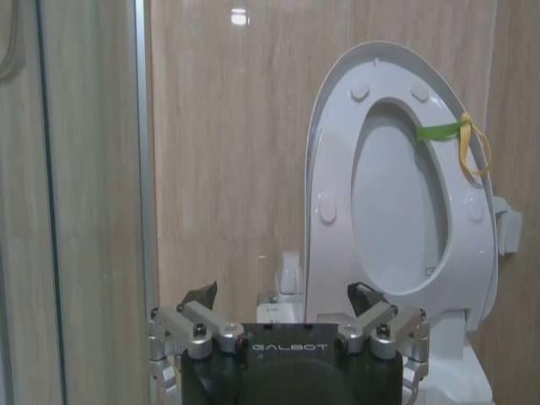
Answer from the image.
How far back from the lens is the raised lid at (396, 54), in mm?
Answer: 586
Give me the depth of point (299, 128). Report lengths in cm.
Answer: 83.0
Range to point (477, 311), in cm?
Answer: 54.2
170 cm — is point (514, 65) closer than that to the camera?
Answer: yep
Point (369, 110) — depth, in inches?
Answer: 21.9
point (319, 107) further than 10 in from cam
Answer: yep
